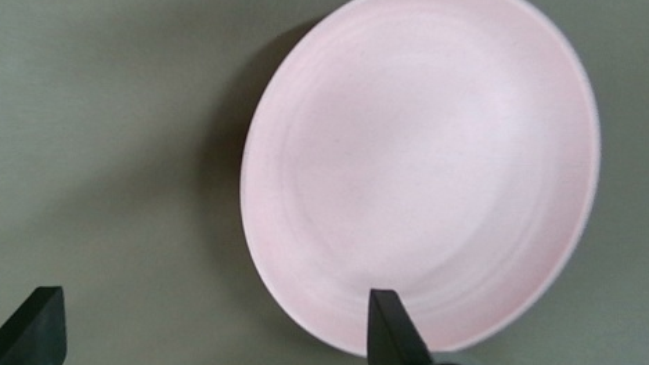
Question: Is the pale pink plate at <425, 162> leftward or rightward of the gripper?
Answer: right

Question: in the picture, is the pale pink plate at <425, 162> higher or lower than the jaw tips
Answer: The pale pink plate at <425, 162> is higher in the picture.

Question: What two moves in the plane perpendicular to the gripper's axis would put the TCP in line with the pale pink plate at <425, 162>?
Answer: Shift 10.8 cm to the right and 2.7 cm up.

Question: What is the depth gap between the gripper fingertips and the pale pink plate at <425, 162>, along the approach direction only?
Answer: 13.7 cm or so.

